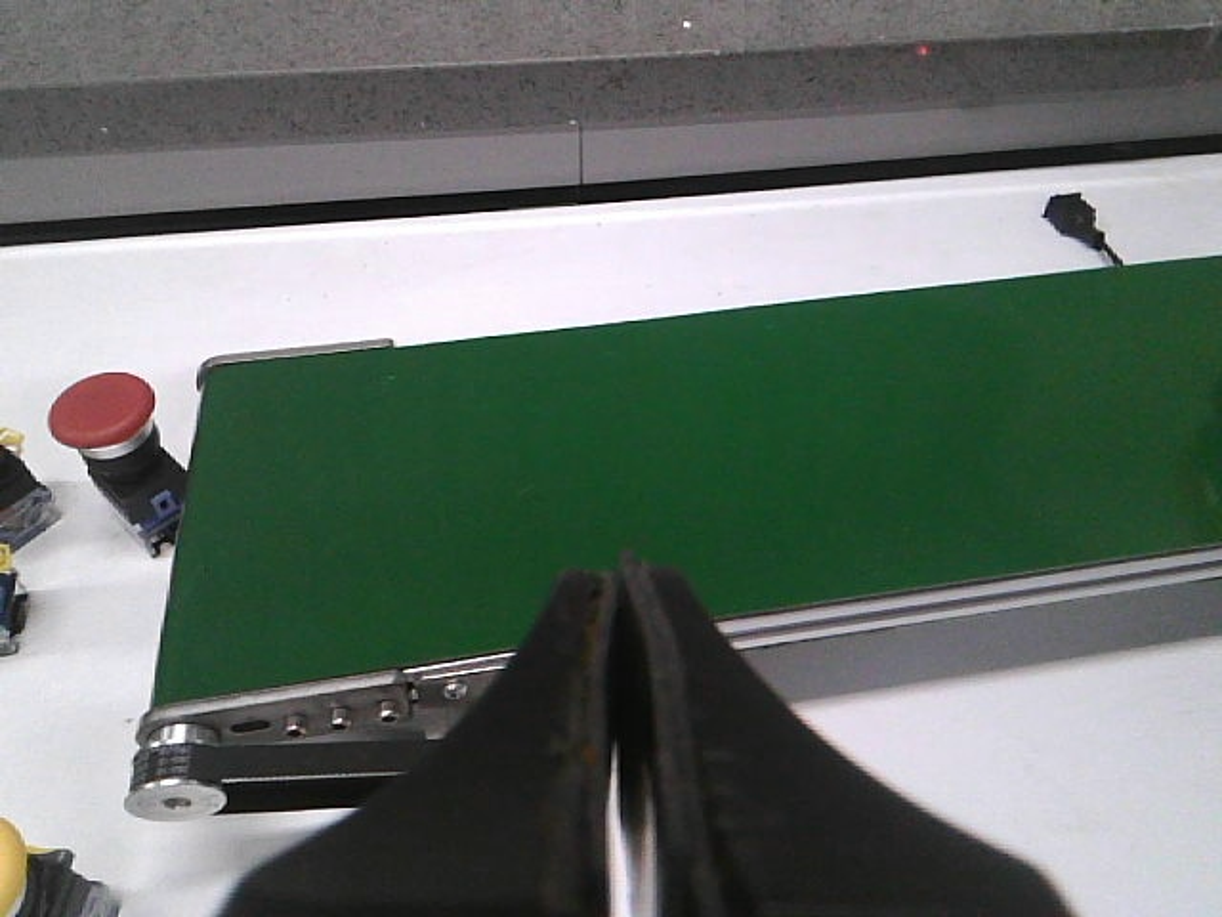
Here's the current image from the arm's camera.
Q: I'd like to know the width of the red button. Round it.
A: around 0.04 meters
